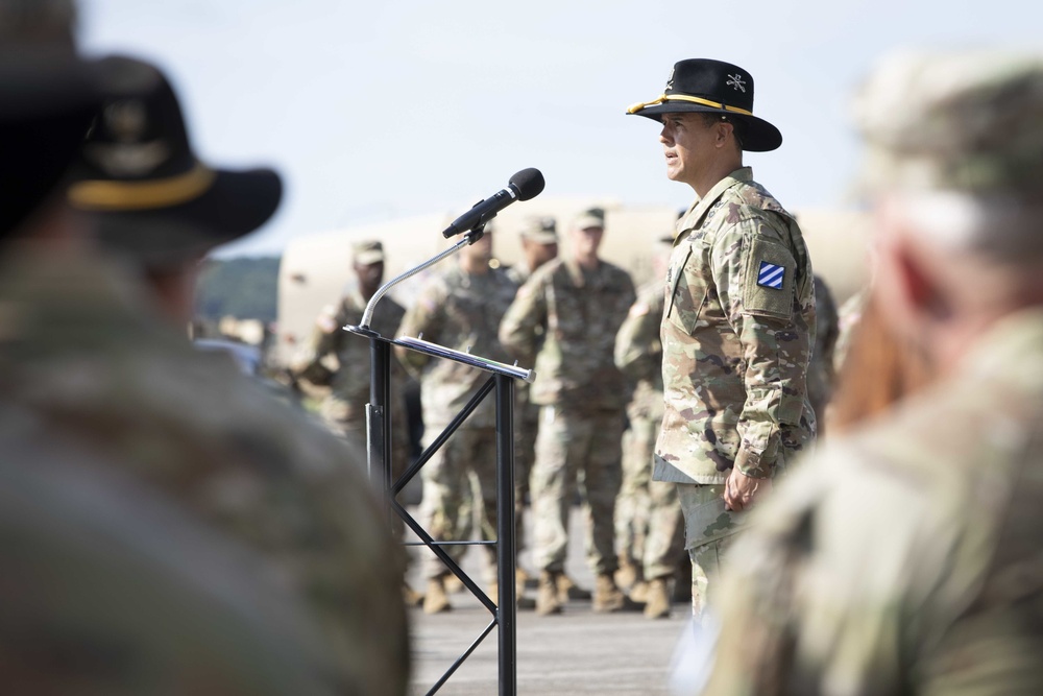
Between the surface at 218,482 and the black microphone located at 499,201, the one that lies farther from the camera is the black microphone located at 499,201.
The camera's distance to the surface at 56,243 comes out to 1.60 meters.
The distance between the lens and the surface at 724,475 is 3.20 meters.
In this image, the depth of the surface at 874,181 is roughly 1.69 meters.
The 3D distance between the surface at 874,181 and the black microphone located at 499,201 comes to 1.59 meters.
